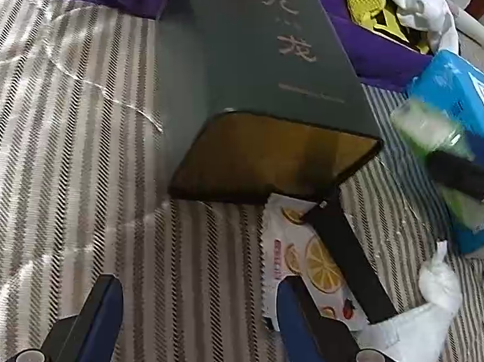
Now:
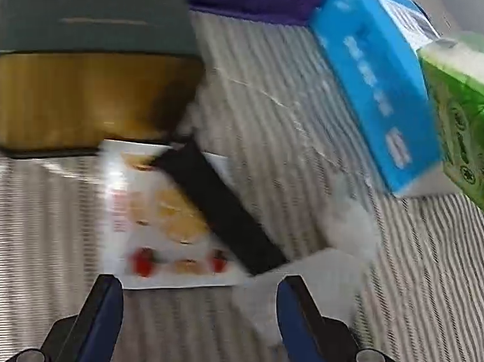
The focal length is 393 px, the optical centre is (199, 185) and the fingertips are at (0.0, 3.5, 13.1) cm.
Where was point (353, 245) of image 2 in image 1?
[438, 300]
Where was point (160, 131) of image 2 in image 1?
[311, 189]
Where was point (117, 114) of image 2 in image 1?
[293, 174]
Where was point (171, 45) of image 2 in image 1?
[362, 126]
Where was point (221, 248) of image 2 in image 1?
[351, 298]
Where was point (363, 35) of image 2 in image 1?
[456, 111]
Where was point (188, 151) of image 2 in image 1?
[332, 209]
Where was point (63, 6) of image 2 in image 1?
[273, 69]
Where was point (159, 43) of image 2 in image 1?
[353, 123]
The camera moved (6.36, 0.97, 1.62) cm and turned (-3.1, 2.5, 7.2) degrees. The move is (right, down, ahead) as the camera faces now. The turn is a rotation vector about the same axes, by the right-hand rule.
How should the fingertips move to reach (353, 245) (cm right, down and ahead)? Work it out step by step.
Same point in image 1: (438, 300)
Lens distortion: too large to triangulate
Depth ≈ 19.6 cm
Right of the camera ≈ 8.2 cm
Down from the camera ≈ 3.1 cm
Offset = (right, down, depth) − fingertips = (8.2, 3.1, 19.6) − (0.0, 3.5, 13.1) = (8.2, -0.4, 6.5) cm
Between the fingers? no
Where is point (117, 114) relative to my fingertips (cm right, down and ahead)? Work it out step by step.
Same point in image 1: (293, 174)
Lens distortion: small
Without the rotation = (293, 174) rotated by (3.1, -2.5, -7.2) degrees = (272, 142)
Shift in x = 272 − 117 = 155 px
Pixels from centre = 272 − 199 = 73 px
Depth = (focal length × move right − pixels from centre × move ahead) / shift = (393 × 6.36 − 73 × 1.62) / 155 = (2499.48 − 118.26) / 155 = 2381.22 / 155 = 15.4 cm
Right of the camera = (x − centre x) × depth / focal length = (117 − 199) × 15.4 / 393 = -3.2 cm
Down from the camera = (y − centre y) × depth / focal length = (114 − 185) × 15.4 / 393 = -2.8 cm
Offset = (right, down, depth) − fingertips = (-3.2, -2.8, 15.4) − (0.0, 3.5, 13.1) = (-3.2, -6.3, 2.3) cm
Between the fingers? no
